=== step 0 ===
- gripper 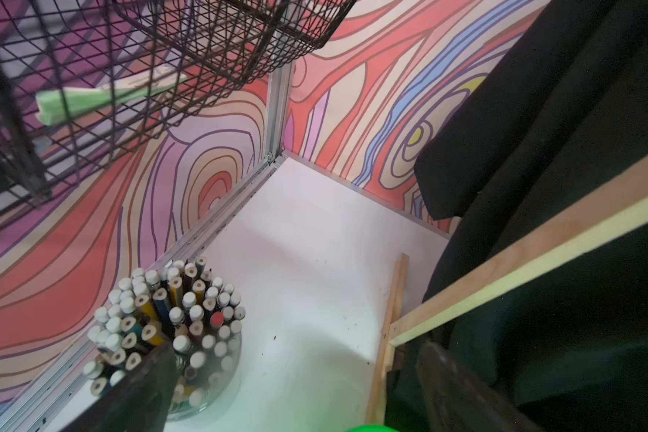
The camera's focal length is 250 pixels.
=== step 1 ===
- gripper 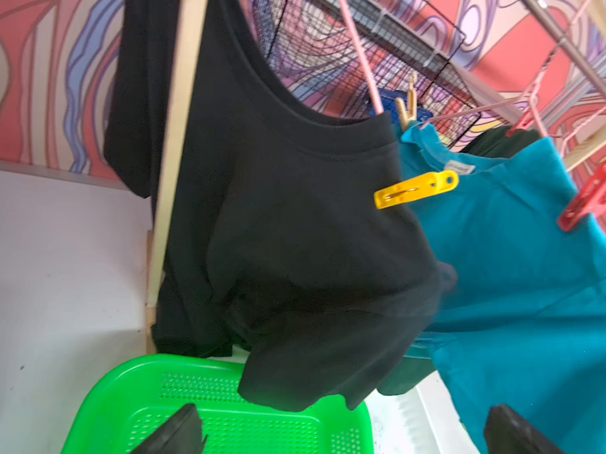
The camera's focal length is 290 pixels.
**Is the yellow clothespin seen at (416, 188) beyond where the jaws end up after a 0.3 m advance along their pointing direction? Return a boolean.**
False

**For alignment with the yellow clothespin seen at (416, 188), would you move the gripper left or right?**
Right.

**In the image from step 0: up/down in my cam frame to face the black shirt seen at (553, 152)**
Up.

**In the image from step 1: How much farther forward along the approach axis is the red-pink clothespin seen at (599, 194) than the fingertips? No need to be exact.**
0.13 m.

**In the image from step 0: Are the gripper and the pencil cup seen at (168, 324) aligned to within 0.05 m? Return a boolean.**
False

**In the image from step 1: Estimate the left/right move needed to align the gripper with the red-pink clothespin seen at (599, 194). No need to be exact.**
0.17 m right.

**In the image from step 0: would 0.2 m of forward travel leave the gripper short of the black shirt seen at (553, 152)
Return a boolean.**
False

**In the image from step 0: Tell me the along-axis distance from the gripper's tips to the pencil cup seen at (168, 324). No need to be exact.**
0.04 m.

